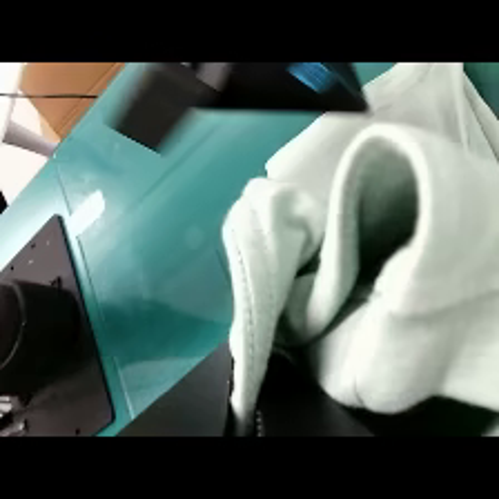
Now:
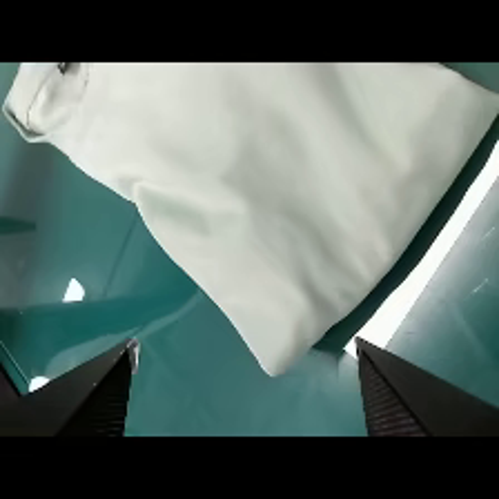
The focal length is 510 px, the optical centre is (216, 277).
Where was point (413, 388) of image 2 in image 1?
on the gripper
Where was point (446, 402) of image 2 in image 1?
on the gripper
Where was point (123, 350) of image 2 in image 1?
on the gripper
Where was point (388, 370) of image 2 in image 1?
on the gripper
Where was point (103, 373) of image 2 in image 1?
on the gripper
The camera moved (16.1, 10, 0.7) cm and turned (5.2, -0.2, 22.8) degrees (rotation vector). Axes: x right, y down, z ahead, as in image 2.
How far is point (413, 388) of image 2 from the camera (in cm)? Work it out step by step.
In image 1: it moves with the camera, so can't triangulate
Depth ≈ 12.5 cm
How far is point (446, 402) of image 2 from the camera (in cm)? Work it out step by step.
In image 1: it moves with the camera, so can't triangulate
Depth ≈ 11.7 cm
